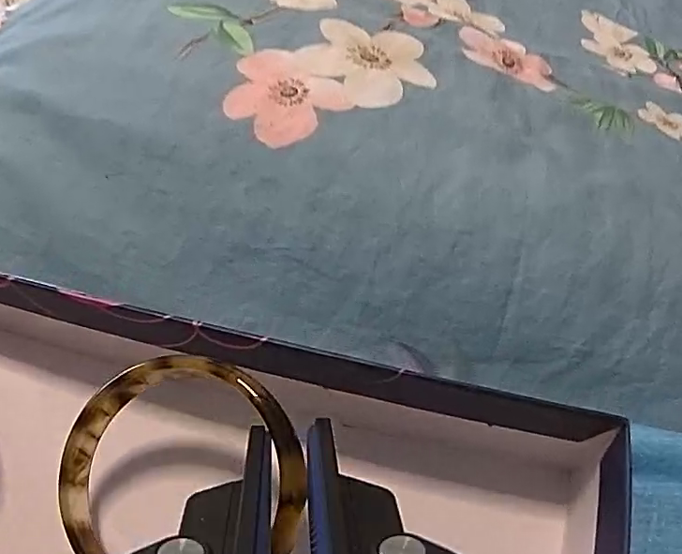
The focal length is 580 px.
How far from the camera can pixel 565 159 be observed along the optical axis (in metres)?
0.336

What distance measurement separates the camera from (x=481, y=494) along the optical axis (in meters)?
0.141

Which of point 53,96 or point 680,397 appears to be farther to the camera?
point 53,96

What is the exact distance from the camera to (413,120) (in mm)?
341

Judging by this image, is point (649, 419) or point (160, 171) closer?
point (649, 419)

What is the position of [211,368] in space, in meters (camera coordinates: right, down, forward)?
(-0.031, 0.022, 0.134)

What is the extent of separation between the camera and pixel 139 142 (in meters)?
0.329

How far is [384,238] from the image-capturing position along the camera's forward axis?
11.87 inches

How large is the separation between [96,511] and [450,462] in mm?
94

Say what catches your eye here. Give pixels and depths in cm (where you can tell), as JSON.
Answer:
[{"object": "blue floral duvet", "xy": [468, 120], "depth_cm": 35.0}, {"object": "tortoiseshell bangle", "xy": [84, 450]}]

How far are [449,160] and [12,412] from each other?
0.261m

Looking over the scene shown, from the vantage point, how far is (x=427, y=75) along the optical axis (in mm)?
375

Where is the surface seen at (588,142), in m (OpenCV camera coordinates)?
(0.169, -0.091, 0.358)

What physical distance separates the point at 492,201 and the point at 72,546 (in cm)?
26.3

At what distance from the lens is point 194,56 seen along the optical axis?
0.357 meters

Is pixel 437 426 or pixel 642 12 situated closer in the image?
pixel 437 426

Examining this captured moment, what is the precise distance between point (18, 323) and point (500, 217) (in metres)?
0.239

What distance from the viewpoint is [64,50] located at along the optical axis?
371 mm
